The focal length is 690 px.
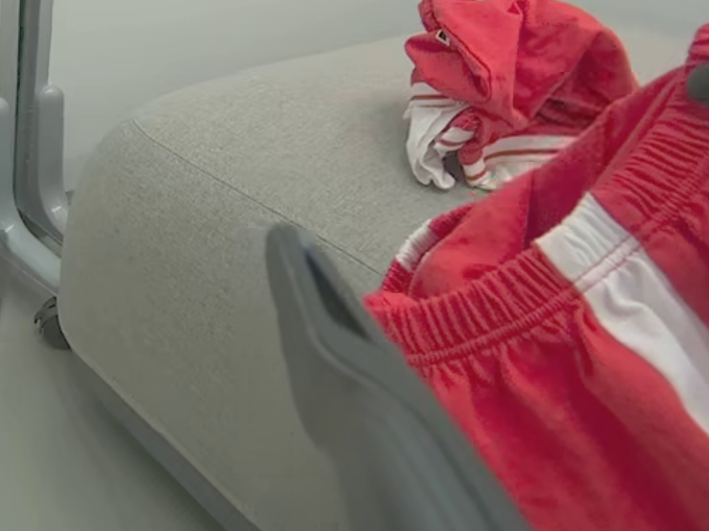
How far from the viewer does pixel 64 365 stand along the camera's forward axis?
2.390 ft

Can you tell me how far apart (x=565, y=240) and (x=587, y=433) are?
4.8 centimetres

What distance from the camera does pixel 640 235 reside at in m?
0.198

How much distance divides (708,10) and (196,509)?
1191 mm

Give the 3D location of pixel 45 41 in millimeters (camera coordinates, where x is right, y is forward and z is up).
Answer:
(-339, 705, 253)

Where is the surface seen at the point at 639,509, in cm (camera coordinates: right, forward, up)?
(6.5, 18.9, -5.7)

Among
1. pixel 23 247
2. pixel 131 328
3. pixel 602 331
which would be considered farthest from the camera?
pixel 23 247

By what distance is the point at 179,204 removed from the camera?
479 millimetres

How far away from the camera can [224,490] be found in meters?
0.517

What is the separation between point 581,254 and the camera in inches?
7.75

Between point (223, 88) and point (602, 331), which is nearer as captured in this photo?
point (602, 331)

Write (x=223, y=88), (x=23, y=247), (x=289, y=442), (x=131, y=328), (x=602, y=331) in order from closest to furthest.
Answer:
1. (x=602, y=331)
2. (x=289, y=442)
3. (x=131, y=328)
4. (x=223, y=88)
5. (x=23, y=247)

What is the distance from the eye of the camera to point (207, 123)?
0.517m

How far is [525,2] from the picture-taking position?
47.6 centimetres

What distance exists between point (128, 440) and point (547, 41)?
20.30 inches

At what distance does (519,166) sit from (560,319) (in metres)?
0.324

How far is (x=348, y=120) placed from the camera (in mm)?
539

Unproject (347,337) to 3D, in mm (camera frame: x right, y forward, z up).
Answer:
(-1, 81, -8)

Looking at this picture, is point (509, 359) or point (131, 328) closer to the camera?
point (509, 359)

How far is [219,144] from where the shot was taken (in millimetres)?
498

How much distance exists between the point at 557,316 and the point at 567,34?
30.9 cm

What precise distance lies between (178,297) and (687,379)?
0.355 metres

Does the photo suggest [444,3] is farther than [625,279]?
Yes
